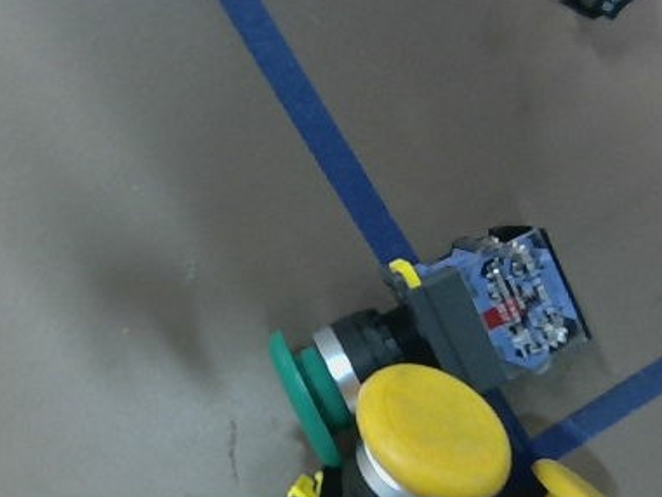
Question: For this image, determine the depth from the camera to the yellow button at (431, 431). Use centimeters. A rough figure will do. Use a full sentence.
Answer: The camera is separated from the yellow button at (431, 431) by 18 cm.

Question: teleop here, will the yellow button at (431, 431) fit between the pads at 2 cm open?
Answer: no

